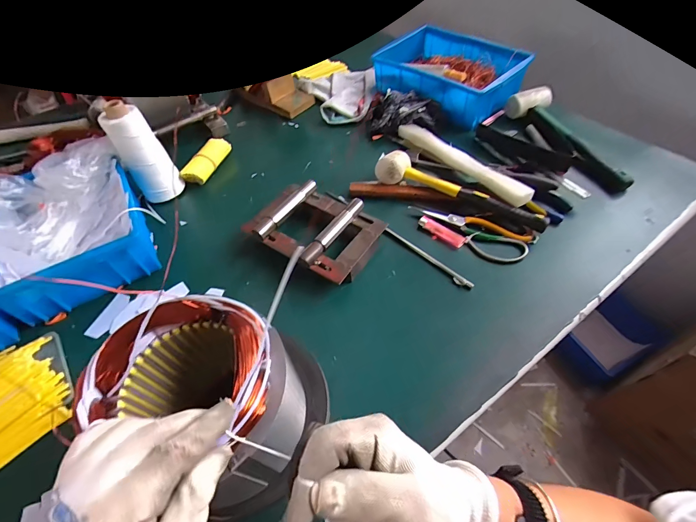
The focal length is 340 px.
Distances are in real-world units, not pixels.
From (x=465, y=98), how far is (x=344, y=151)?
0.848ft

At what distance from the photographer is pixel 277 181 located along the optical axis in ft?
2.154

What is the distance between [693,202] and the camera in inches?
23.86

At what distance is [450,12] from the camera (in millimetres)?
1245

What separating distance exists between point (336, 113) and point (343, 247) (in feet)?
1.308

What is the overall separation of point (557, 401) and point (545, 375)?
0.302 ft

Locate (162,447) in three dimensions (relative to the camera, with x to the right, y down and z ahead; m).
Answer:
(-0.108, 0.109, 0.199)

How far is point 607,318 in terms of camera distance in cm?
124.4

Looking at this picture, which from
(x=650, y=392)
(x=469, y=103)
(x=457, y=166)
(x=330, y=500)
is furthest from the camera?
(x=650, y=392)

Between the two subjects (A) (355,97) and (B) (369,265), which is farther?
(A) (355,97)

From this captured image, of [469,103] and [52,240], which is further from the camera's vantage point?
[469,103]

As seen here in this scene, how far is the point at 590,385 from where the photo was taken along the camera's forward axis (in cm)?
108.0

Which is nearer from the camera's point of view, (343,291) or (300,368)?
(300,368)

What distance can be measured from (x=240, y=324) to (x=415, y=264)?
30.4 centimetres

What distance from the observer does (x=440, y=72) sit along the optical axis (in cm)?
69.3

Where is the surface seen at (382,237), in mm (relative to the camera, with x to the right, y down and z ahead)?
(54, -37, 538)

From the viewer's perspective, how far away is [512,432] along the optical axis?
40.92 inches

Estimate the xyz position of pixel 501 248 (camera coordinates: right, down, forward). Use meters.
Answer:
(0.232, -0.020, 0.517)

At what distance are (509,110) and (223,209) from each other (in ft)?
2.028

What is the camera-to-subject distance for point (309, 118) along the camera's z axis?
2.582ft

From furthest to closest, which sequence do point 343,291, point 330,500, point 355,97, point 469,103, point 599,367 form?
point 599,367 > point 355,97 > point 469,103 > point 343,291 > point 330,500

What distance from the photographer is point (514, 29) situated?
1050 millimetres

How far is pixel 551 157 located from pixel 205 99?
77.1 cm
